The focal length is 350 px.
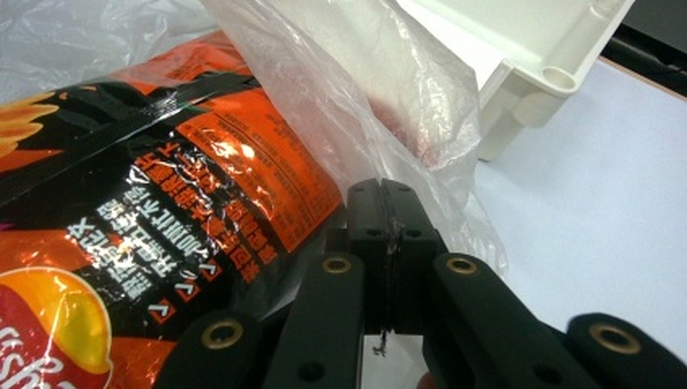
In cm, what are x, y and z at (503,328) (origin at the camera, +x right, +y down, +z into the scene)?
(2.5, 2.1, 5.5)

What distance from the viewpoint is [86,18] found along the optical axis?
245 millimetres

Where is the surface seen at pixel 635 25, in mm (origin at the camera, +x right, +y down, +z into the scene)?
(1040, -600, 1243)

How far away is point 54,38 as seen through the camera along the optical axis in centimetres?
23.3

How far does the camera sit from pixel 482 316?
58 millimetres

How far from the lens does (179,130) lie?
4.98 inches

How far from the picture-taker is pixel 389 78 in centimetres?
16.5

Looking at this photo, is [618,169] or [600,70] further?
[600,70]

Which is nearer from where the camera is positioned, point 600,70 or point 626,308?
point 626,308

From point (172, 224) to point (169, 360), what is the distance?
65 mm

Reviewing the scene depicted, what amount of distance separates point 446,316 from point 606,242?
0.690 ft

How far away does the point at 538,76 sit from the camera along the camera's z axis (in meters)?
0.16

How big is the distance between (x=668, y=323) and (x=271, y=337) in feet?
0.77

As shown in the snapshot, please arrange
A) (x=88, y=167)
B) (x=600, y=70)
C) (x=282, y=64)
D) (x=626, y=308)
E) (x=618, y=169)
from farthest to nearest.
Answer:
1. (x=600, y=70)
2. (x=618, y=169)
3. (x=626, y=308)
4. (x=282, y=64)
5. (x=88, y=167)

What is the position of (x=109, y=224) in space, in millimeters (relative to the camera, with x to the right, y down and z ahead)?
(-69, 9, 103)

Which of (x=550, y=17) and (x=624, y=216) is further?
(x=550, y=17)

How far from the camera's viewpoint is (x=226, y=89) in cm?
14.3

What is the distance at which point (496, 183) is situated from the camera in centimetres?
23.0

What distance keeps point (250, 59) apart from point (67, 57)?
169mm

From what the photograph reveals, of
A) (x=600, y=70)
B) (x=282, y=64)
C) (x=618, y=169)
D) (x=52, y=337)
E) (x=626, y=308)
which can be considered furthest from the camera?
(x=600, y=70)

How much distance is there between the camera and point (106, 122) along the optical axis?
0.407ft

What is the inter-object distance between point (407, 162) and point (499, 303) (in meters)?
0.08

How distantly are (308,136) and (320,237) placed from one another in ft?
0.13
